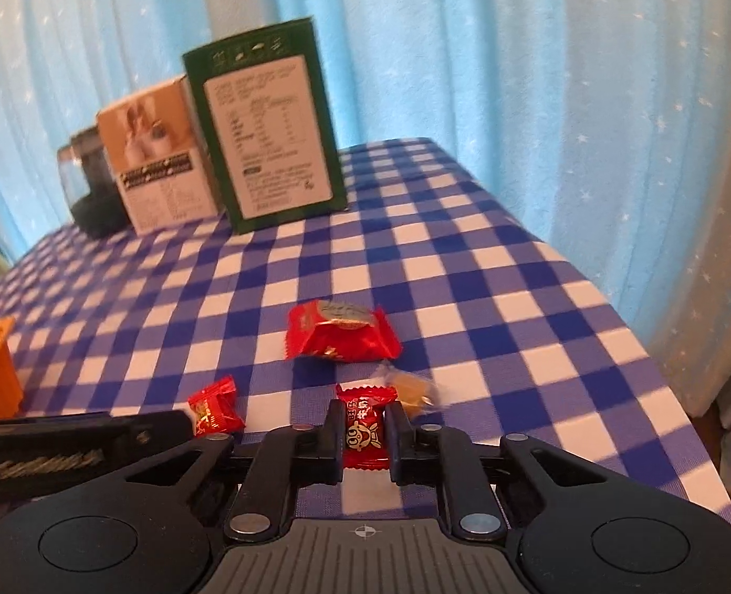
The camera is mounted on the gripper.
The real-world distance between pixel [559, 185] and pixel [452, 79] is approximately 27 cm.
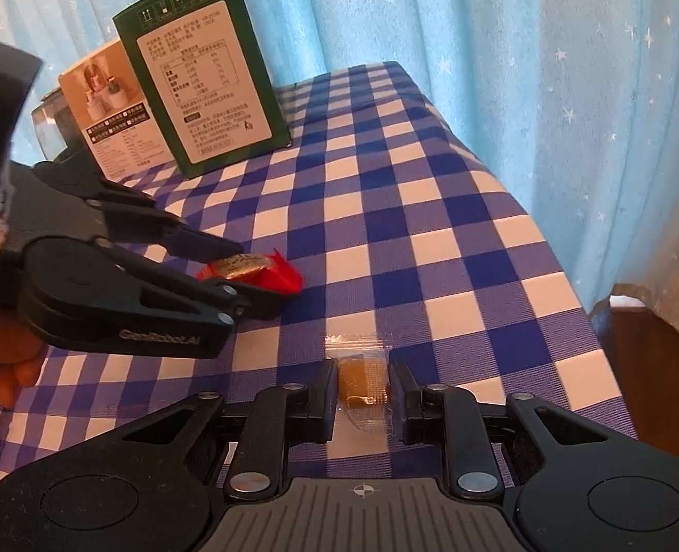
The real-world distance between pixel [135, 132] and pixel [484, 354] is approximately 48 cm.
